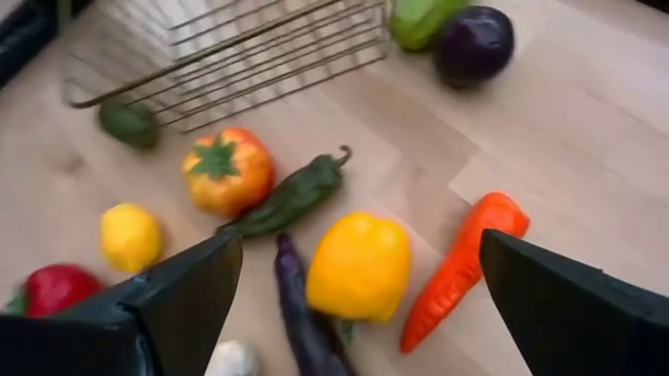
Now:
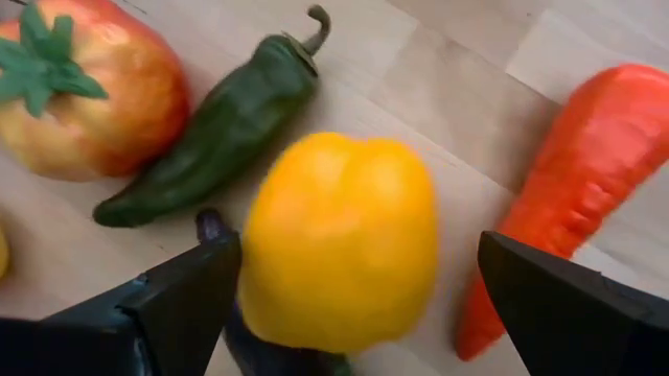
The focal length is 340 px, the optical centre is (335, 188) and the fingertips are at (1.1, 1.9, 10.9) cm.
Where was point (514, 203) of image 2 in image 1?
[443, 261]
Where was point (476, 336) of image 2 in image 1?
[411, 339]
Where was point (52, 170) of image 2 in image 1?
[205, 207]
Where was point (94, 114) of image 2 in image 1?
[233, 183]
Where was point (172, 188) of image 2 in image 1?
[259, 223]
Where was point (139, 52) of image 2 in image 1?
[258, 157]
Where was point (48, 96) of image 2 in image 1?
[219, 173]
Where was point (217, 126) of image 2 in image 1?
[286, 196]
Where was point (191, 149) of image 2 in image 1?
[271, 205]
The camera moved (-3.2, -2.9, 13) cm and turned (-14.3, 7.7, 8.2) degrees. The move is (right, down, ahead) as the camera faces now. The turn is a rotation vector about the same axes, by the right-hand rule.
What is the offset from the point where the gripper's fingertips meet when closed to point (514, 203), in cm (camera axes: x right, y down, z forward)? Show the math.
Same point in image 1: (443, 261)
Lens distortion: small
With the camera's turn undone = (443, 261) rotated by (14.3, -7.7, -8.2) degrees = (396, 162)
Parallax in x = 396 - 514 = -118 px
Pixels from centre = 396 - 335 = 61 px
Depth = (focal length × move right - pixels from centre × move ahead) / parallax = (340 × (-3.2) - 61 × 13) / (-118) = (-1088 - 793) / (-118) = -1881 / (-118) = 15.9 cm
Right of the camera = (x - centre x) × depth / focal length = (514 - 335) × 15.9 / 340 = 8.4 cm
Down from the camera = (y - centre y) × depth / focal length = (203 - 188) × 15.9 / 340 = 0.7 cm
Offset = (right, down, depth) - fingertips = (8.4, 0.7, 15.9) - (1.1, 1.9, 10.9) = (7.3, -1.2, 5.0) cm
Between the fingers? no
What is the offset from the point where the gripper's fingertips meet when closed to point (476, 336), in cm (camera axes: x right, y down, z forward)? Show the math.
Same point in image 1: (411, 339)
Lens distortion: small
With the camera's turn undone = (411, 339) rotated by (14.3, -7.7, -8.2) degrees = (374, 236)
Parallax in x = 374 - 476 = -102 px
Pixels from centre = 374 - 335 = 39 px
Depth = (focal length × move right - pixels from centre × move ahead) / parallax = (340 × (-3.2) - 39 × 13) / (-102) = (-1088 - 507) / (-102) = -1595 / (-102) = 15.6 cm
Right of the camera = (x - centre x) × depth / focal length = (476 - 335) × 15.6 / 340 = 6.5 cm
Down from the camera = (y - centre y) × depth / focal length = (336 - 188) × 15.6 / 340 = 6.8 cm
Offset = (right, down, depth) - fingertips = (6.5, 6.8, 15.6) - (1.1, 1.9, 10.9) = (5.4, 4.9, 4.7) cm
Between the fingers? no
